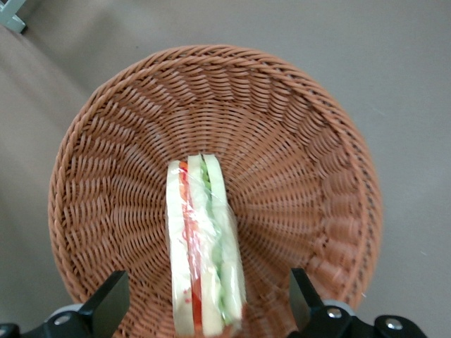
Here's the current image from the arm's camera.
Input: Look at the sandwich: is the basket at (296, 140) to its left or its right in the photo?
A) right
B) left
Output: A
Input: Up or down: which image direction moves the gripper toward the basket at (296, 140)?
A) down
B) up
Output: B
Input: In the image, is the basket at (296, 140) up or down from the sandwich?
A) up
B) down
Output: A
